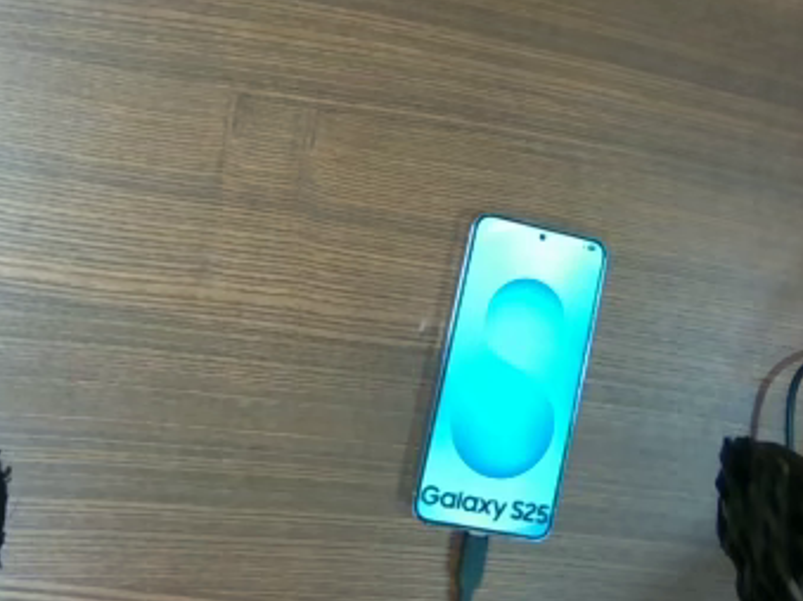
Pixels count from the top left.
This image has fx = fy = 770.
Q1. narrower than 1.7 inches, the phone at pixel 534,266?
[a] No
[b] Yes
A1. a

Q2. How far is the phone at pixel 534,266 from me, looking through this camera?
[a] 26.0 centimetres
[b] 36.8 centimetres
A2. b

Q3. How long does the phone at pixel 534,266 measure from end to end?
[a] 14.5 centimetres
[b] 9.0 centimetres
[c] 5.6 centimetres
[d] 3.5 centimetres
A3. a

